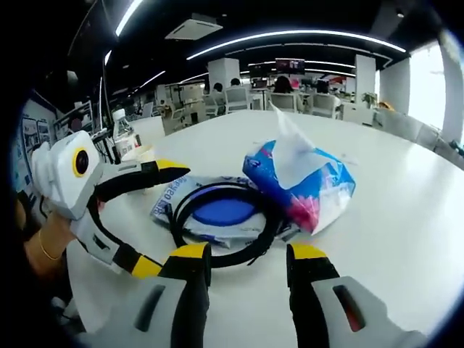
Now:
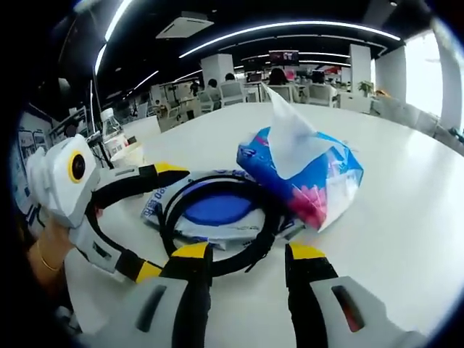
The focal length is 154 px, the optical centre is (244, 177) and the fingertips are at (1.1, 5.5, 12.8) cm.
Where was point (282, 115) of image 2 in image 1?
[285, 133]
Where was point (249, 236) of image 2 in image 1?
[251, 236]
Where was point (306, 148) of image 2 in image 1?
[305, 162]
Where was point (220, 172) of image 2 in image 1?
[226, 178]
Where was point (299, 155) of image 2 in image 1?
[298, 168]
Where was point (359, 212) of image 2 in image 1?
[352, 219]
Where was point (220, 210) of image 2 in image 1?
[225, 213]
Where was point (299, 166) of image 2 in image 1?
[298, 178]
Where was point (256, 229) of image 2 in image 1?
[257, 230]
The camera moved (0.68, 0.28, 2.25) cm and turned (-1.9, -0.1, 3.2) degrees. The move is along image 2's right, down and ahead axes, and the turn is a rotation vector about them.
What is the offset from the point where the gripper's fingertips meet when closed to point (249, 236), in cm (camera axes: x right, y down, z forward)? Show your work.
Same point in image 1: (251, 236)
Lens distortion: small
Without the rotation = (251, 236) rotated by (1.9, 0.1, -3.2) degrees = (254, 230)
Parallax in y = 230 - 236 = -6 px, too small to triangulate
Estimated depth: about 13.7 cm
Right of the camera: about 0.5 cm
Down from the camera: about 5.6 cm
Offset = (right, down, depth) - fingertips = (0.5, 5.6, 13.7) - (1.1, 5.5, 12.8) = (-0.6, 0.1, 0.9) cm
Between the fingers? maybe
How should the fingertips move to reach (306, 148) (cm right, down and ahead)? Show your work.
Same point in image 1: (305, 162)
Lens distortion: small
Without the rotation = (305, 162) rotated by (1.9, 0.1, -3.2) degrees = (304, 153)
Parallax in y = 153 - 148 = 5 px, too small to triangulate
Estimated depth: about 14.1 cm
Right of the camera: about 6.1 cm
Down from the camera: about -2.9 cm
Offset = (right, down, depth) - fingertips = (6.1, -2.9, 14.1) - (1.1, 5.5, 12.8) = (5.0, -8.4, 1.3) cm
Between the fingers? no
